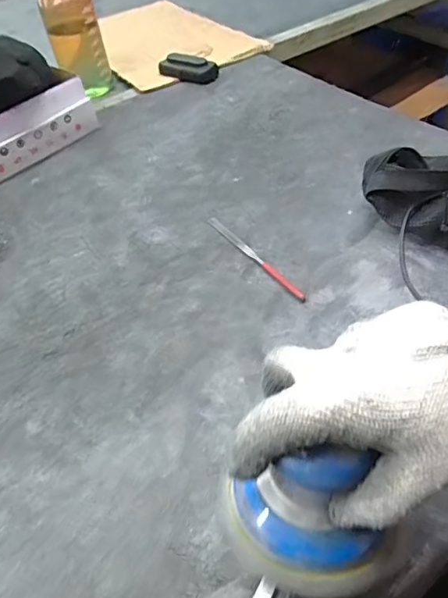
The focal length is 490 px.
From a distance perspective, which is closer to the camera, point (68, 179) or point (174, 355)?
point (174, 355)

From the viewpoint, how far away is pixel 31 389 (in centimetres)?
46.4

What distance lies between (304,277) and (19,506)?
33.4 centimetres

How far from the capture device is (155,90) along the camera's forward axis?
2.900ft

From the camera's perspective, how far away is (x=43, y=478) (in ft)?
1.32

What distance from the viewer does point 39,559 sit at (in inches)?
14.12

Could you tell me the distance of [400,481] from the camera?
0.794 feet

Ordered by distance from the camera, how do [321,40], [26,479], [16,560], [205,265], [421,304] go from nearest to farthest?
1. [421,304]
2. [16,560]
3. [26,479]
4. [205,265]
5. [321,40]

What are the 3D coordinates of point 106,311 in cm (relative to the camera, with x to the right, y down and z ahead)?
(-12.3, 1.3, 52.2)

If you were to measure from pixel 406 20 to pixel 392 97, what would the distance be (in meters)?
0.33

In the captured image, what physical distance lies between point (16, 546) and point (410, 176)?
50.2 centimetres

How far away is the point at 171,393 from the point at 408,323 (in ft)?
0.79

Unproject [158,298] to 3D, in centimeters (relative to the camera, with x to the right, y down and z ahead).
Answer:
(-6.9, -0.1, 52.4)

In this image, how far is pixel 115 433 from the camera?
421 millimetres

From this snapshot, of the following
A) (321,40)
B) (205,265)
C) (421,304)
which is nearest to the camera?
(421,304)

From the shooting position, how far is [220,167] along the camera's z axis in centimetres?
68.9

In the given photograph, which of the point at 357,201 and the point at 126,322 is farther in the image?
the point at 357,201

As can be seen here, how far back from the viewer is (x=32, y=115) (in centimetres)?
71.1

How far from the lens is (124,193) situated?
2.189 ft

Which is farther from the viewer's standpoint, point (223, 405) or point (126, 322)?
point (126, 322)

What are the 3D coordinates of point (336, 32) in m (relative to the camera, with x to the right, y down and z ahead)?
(0.251, -0.598, 1.078)

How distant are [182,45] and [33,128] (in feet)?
1.43

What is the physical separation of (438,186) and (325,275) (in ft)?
0.52
